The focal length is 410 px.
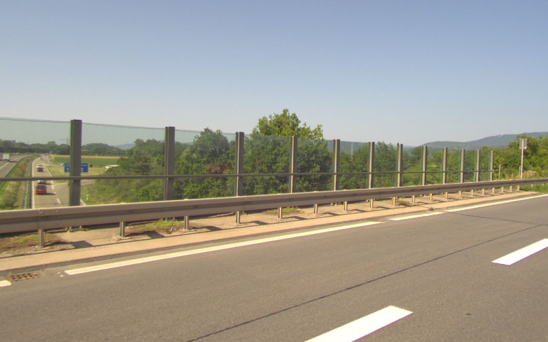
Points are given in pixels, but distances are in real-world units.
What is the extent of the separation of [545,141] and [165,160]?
35.8 meters

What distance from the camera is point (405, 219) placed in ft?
35.8

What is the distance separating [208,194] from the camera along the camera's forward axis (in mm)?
9830

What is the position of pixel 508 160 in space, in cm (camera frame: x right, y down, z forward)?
(1787, -76, 3193)

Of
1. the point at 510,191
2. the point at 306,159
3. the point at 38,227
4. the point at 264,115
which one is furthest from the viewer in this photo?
the point at 264,115

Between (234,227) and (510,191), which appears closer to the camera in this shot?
(234,227)

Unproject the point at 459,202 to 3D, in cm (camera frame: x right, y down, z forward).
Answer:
(681, 110, 1532)

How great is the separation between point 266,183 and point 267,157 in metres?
2.35

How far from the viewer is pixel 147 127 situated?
867cm

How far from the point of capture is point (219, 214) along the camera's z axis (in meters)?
9.96

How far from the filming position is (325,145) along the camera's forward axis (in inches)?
1540

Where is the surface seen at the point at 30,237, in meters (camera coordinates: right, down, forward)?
(-4.05, 1.06, 6.69)

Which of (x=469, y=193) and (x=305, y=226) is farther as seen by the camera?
(x=469, y=193)

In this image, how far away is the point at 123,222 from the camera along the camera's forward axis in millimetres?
7314

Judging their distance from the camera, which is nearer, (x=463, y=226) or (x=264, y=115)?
(x=463, y=226)

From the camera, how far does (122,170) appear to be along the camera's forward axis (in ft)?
27.3

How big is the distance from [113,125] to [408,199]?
1082 centimetres

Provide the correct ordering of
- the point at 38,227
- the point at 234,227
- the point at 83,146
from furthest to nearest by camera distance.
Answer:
the point at 234,227, the point at 83,146, the point at 38,227

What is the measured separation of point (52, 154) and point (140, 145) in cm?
169

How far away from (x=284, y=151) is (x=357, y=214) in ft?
79.5

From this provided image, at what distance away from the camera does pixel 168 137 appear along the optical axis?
29.5 feet

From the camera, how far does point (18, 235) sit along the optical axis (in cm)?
701

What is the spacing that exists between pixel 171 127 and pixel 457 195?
13.5 meters
